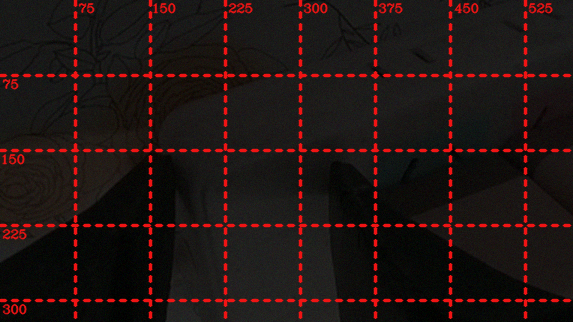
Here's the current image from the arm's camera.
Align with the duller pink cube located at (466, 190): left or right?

Should be right.

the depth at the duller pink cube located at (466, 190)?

The duller pink cube located at (466, 190) sits about 152 mm away.

